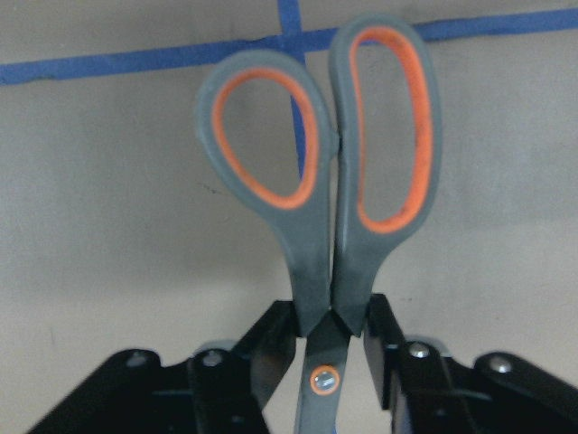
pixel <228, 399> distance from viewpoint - 8.6 centimeters
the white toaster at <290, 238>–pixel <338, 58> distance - Not in this picture
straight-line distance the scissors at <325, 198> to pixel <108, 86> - 14.3 centimeters
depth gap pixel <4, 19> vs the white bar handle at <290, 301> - White bar handle not visible
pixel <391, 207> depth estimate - 22.7 centimeters
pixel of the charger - No charger visible
